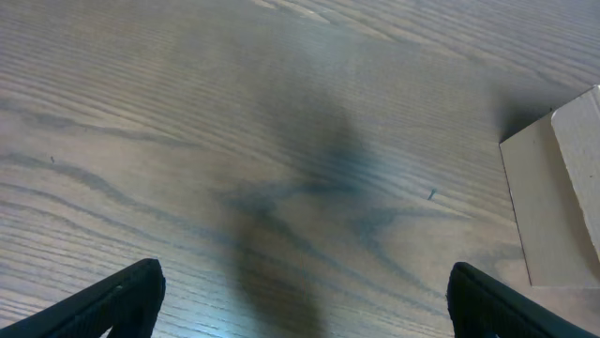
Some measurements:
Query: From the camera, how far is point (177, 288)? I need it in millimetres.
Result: approx. 230 mm
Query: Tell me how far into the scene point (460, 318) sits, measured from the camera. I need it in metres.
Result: approx. 0.087 m
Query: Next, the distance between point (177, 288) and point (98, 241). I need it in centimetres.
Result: approx. 7.3 cm
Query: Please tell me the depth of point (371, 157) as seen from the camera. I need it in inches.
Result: approx. 11.2 in
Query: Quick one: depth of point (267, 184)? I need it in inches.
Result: approx. 10.4 in
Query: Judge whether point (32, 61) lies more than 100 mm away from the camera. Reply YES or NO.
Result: YES
